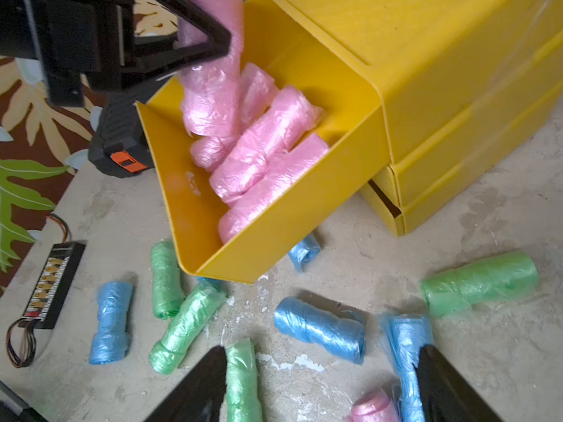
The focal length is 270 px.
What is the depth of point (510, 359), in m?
0.255
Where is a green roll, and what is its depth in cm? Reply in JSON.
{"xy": [500, 278], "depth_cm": 25.1}
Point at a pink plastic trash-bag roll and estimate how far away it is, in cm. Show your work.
Location: (296, 162)
Endpoints: (219, 232), (319, 137)
Apparent span = sqrt((319 - 219)^2 + (232 - 137)^2) = 138 px
Actual span: about 9.6 cm
Depth = focal length * actual span / apparent span = 270 * 9.6 / 138 = 18.8 cm
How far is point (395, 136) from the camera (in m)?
0.167
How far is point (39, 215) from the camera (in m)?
0.613
